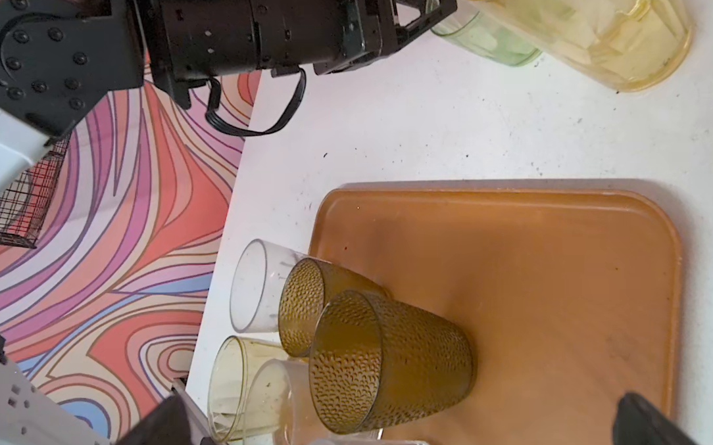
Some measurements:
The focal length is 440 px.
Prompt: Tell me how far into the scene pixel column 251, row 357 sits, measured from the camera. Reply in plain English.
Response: Approximately 421 mm.

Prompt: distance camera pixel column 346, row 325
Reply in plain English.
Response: Roughly 302 mm.

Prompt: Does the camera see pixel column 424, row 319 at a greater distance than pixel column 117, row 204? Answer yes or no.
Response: No

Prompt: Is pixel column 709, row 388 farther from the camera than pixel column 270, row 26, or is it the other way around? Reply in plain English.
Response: I think pixel column 270, row 26.

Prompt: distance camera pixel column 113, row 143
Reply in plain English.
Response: I'd say 783 mm.

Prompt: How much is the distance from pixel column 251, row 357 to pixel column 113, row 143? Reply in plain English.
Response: My estimate is 539 mm.

